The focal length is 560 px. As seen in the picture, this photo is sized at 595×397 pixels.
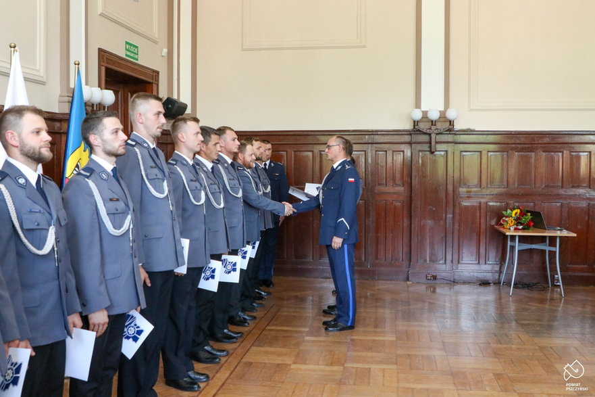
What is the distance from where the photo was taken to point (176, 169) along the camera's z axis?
3.50 m

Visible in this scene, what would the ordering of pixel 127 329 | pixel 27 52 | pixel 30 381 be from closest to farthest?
pixel 30 381, pixel 127 329, pixel 27 52

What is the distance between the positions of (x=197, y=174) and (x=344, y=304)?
6.56 feet

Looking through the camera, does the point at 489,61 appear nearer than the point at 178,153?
No

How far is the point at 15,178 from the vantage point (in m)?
2.10

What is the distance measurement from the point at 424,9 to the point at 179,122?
4871 mm

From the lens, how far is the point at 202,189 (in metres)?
3.66

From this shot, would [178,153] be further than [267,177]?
No

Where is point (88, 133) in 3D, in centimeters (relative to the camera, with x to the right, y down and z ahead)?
(-98, -30, 262)

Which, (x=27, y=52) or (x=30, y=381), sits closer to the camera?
(x=30, y=381)

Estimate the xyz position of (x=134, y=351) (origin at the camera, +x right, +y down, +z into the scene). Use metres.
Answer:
(-0.82, 0.77, 2.82)

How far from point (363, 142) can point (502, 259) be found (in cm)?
237

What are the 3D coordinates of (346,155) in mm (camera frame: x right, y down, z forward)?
(442, -393, 5070)

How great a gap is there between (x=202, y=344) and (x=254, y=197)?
4.97 ft

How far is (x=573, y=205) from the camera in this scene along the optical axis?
7.12 meters

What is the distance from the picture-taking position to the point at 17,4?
4.49 metres

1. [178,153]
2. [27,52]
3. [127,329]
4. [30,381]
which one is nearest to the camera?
[30,381]

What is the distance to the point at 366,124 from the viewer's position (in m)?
7.49

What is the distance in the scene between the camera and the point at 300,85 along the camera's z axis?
761 centimetres

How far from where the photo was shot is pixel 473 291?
6688mm

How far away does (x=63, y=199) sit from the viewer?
249cm

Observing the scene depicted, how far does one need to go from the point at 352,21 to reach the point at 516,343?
4.74 m

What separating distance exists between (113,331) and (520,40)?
6.49 m
